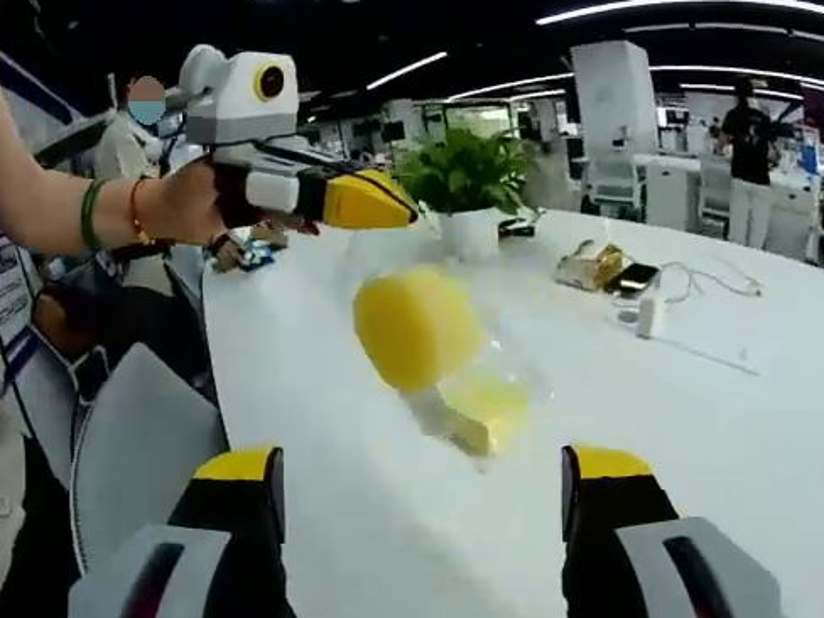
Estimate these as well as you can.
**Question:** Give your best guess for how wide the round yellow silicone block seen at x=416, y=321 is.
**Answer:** Roughly 76mm

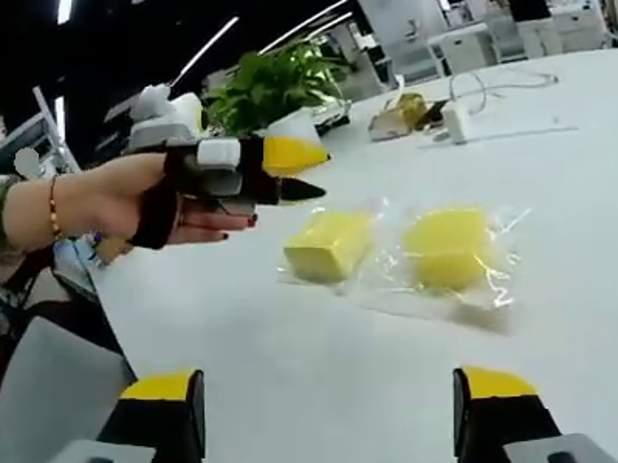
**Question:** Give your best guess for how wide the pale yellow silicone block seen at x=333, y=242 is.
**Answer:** Roughly 95mm

